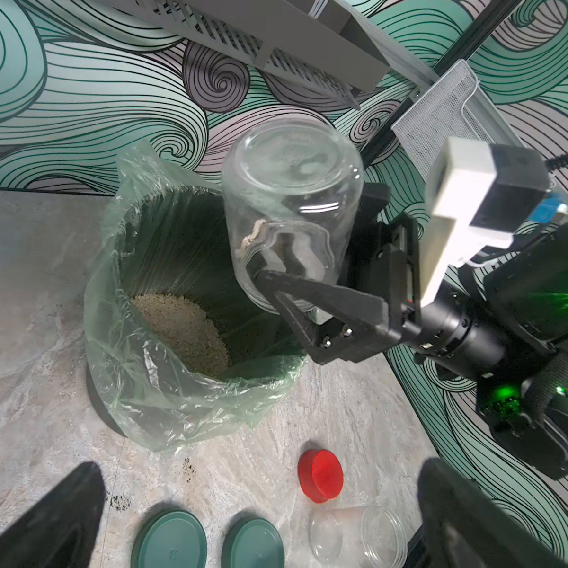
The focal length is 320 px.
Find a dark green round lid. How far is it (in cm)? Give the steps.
Pixel: (170, 543)
Edge pixels: (136, 538), (205, 538)
Apparent size = 205 - 136 = 69 px
Physical size ≈ 8.1 cm
Distance from the camera = focal length * physical size / apparent size = 320 * 8.1 / 69 = 37.6 cm
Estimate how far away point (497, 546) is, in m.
0.06
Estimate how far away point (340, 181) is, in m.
0.17
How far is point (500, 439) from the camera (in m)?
0.23
